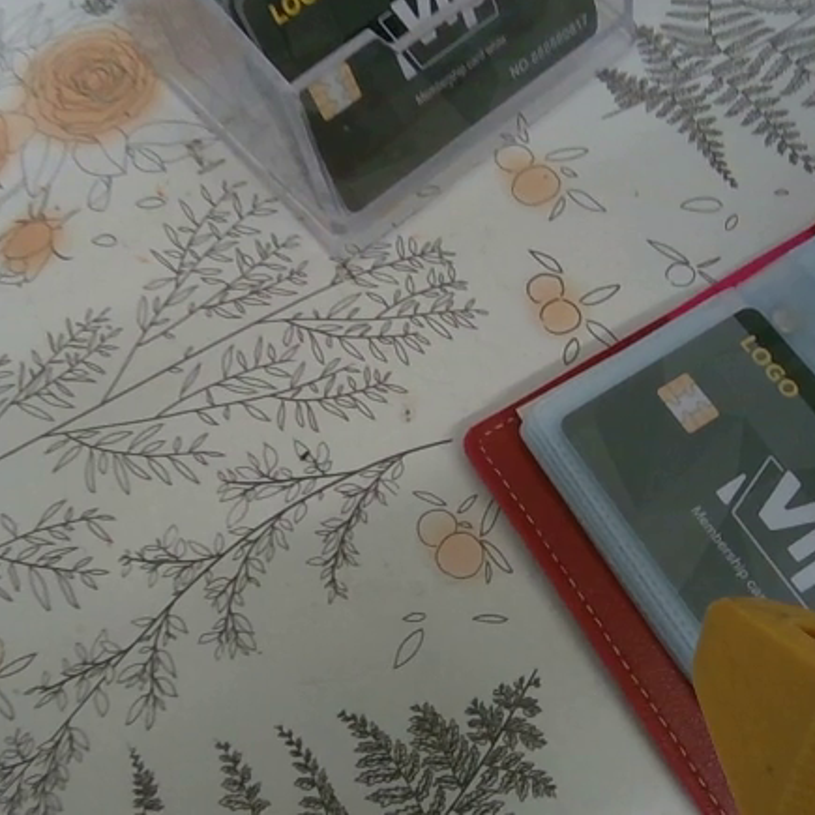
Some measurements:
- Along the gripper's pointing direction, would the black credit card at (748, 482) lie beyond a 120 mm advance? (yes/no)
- No
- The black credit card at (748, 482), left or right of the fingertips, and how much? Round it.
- Right: 3 in
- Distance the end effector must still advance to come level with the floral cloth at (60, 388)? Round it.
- 4 in
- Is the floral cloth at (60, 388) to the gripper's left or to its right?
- Left
